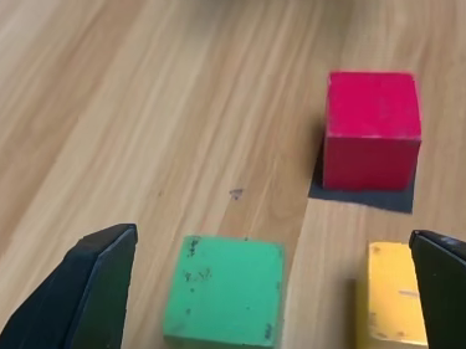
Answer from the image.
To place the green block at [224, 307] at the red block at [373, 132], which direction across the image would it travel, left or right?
right
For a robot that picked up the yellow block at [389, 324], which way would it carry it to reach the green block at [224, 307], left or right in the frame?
left
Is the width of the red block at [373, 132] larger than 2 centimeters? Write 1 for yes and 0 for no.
1
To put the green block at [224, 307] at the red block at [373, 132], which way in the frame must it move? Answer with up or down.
up
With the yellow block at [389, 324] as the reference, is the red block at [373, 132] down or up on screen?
up
